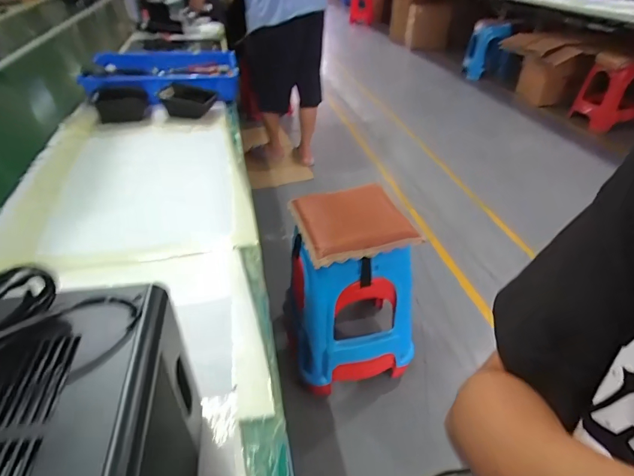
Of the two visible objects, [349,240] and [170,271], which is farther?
[349,240]

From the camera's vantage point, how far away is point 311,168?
8.215ft

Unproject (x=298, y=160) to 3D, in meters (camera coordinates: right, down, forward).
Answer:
(-0.116, -0.489, 2.471)

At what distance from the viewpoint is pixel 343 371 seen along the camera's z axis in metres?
1.16

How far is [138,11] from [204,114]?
1.09 metres

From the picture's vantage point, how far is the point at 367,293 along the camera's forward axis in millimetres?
1049

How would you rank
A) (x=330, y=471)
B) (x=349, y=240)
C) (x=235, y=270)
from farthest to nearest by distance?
(x=330, y=471)
(x=349, y=240)
(x=235, y=270)

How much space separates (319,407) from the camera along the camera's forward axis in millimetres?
1187

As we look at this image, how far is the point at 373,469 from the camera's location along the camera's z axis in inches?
42.61

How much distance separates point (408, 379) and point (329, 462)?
0.36 m

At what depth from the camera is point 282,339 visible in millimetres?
1370

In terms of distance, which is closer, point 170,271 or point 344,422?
point 170,271

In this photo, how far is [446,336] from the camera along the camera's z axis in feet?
4.38

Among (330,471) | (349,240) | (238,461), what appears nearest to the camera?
(238,461)

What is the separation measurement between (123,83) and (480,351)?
1.42 metres

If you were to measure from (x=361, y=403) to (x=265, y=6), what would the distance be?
1753 mm

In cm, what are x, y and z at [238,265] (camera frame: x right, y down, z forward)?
(-12.1, 4.2, 59.9)

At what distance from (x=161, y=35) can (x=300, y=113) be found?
816 mm

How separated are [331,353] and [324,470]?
0.31m

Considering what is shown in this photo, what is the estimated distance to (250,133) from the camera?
2587 mm

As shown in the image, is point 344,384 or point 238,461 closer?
point 238,461

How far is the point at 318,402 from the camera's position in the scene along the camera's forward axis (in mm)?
1194

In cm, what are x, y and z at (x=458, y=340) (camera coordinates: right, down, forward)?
(48.6, 35.4, 133.7)
